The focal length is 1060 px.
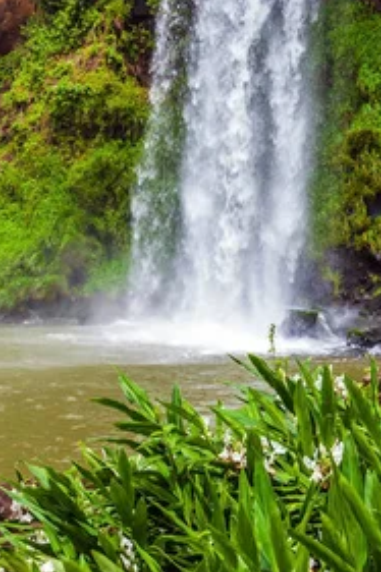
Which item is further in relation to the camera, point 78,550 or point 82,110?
point 82,110

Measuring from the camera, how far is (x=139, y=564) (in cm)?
277

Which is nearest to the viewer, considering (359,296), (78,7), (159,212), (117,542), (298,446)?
(117,542)

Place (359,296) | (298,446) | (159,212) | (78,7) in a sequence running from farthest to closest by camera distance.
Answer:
(78,7)
(159,212)
(359,296)
(298,446)

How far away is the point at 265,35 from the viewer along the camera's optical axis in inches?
634

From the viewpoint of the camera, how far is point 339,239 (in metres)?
15.2

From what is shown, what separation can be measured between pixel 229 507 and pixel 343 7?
48.6 ft

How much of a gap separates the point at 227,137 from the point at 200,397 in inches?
309

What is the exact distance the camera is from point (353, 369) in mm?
10612

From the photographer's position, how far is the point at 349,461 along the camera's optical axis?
9.37ft

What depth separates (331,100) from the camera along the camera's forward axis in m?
16.3

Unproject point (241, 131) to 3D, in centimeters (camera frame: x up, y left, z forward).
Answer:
(238, -78, 1614)

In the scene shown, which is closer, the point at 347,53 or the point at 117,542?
the point at 117,542

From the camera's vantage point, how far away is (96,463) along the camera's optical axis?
11.4 feet

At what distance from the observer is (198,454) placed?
333 centimetres

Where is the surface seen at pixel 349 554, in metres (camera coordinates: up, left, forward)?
(-0.59, -0.35, 2.37)

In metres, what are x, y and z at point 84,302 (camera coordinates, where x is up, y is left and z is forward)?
(-0.25, 1.69, 17.13)

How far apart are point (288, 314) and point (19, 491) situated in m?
10.8

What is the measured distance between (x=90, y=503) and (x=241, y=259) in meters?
12.6

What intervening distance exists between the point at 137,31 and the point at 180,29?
2172mm

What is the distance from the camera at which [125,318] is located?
650 inches

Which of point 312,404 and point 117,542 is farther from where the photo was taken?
point 312,404

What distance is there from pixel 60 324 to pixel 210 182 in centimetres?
316
